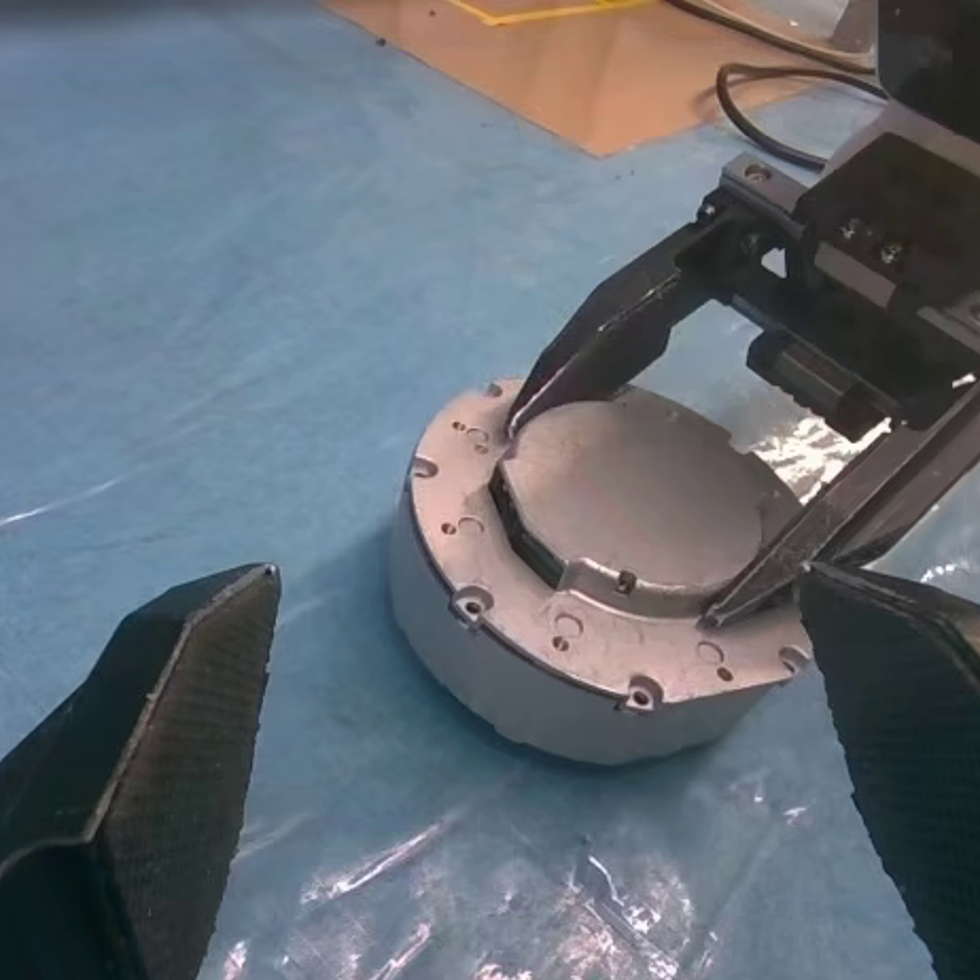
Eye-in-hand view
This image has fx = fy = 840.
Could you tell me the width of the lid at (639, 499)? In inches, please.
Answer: 2.2 inches.
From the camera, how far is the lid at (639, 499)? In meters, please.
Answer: 0.178 meters.
